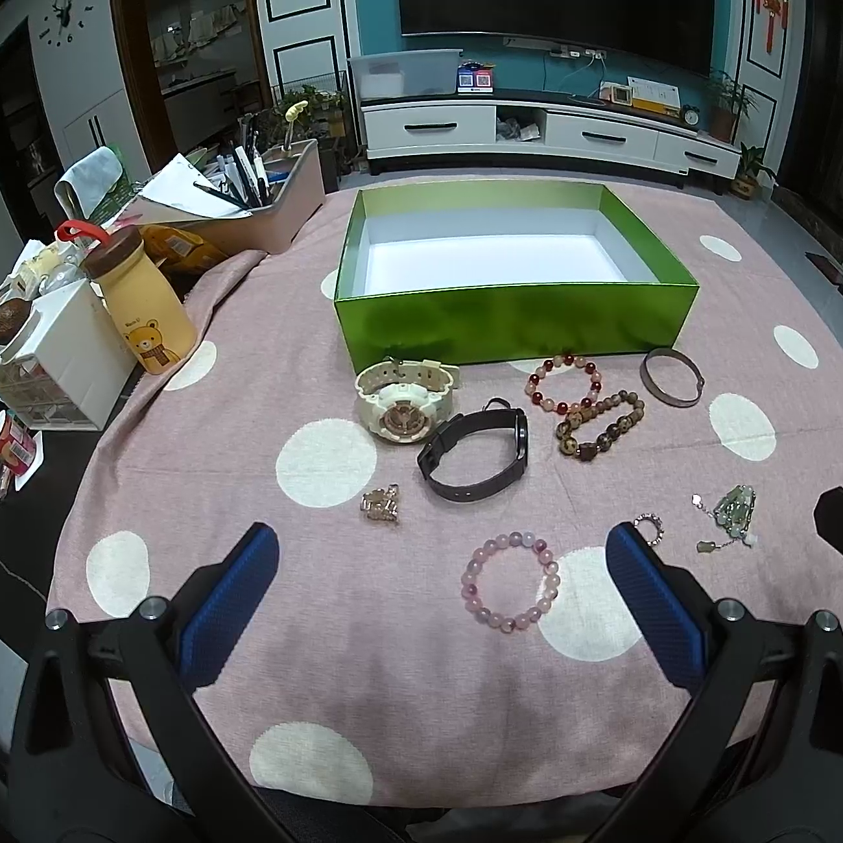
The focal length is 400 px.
<question>Which of the white watch @ (402, 396) or the yellow bear bottle @ (146, 311) would a right-to-left scan of the image pass over second?</question>
<answer>the yellow bear bottle</answer>
<question>Sweeping a vertical line from the image's left edge toward its right, would it reach the yellow bear bottle @ (146, 311) before the black watch @ (460, 425)?</question>
<answer>yes</answer>
